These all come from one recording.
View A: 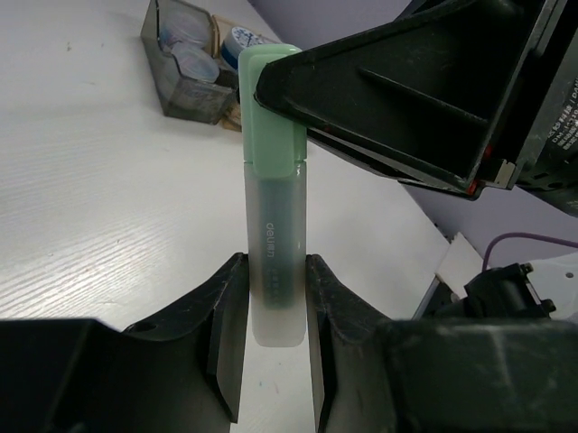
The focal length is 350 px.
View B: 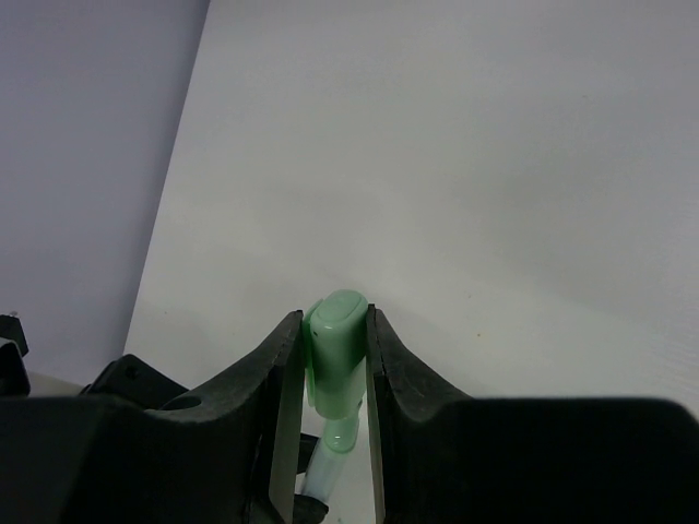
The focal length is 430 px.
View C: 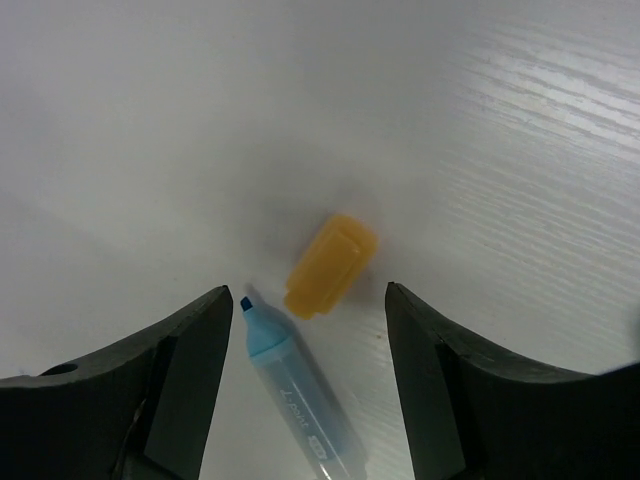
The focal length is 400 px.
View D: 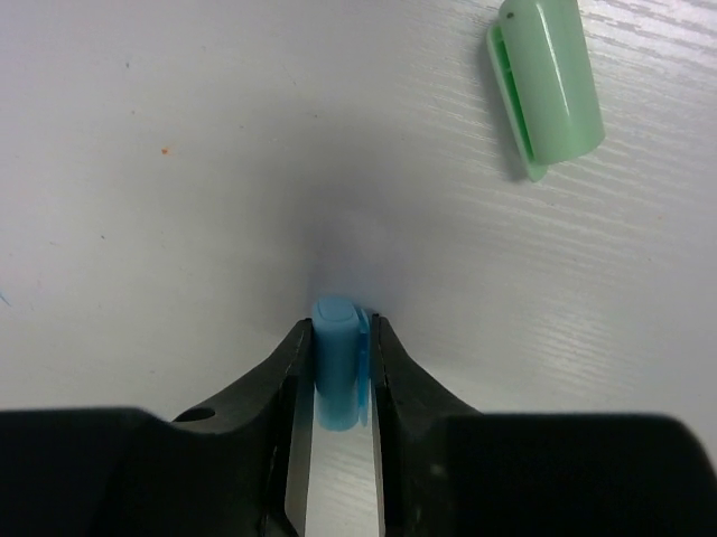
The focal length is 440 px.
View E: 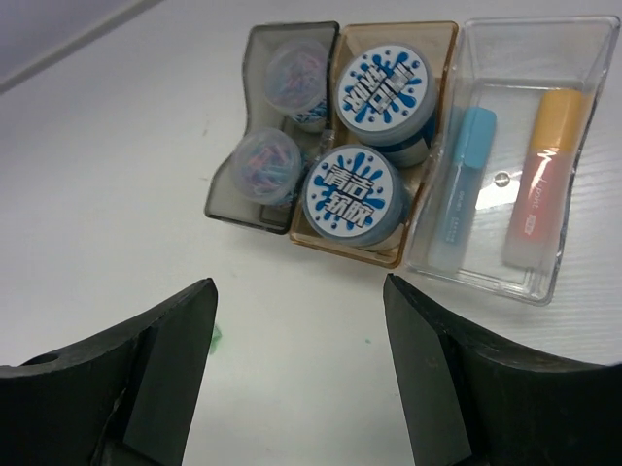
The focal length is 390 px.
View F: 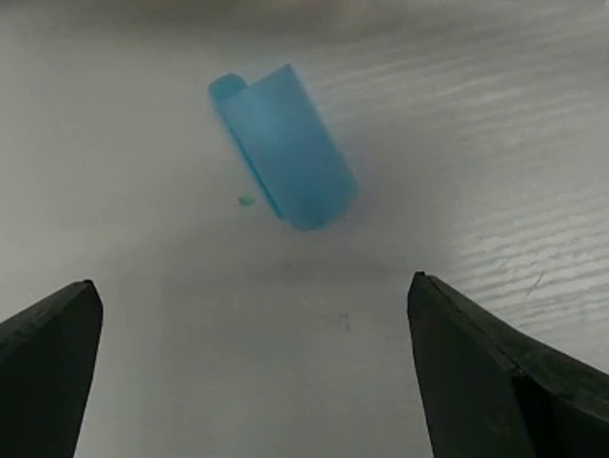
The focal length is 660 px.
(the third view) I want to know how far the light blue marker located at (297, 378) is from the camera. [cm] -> 18.3
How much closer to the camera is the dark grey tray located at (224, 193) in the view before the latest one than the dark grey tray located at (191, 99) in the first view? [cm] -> 11.2
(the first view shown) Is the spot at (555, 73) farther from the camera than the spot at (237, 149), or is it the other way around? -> spot at (237, 149)
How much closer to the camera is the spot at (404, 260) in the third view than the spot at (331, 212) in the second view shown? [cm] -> 22.7
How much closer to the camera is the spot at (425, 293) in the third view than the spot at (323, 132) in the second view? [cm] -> 24.9
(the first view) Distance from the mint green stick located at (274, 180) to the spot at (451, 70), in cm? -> 7.2
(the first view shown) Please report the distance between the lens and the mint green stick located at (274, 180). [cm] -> 12.8
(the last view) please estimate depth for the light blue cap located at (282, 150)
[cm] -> 16.2
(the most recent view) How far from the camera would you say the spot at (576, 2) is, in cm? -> 16.2
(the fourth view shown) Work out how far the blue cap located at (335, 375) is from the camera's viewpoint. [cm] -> 13.7
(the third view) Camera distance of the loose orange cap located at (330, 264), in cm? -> 16.3
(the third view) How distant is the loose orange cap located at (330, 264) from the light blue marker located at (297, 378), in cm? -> 6.0
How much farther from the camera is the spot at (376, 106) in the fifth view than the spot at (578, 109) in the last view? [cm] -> 6.9
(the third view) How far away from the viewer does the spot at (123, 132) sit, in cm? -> 19.1
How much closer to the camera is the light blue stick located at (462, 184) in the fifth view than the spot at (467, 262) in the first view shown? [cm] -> 41.2
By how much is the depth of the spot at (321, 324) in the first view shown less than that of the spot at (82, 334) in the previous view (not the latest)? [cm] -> 36.8
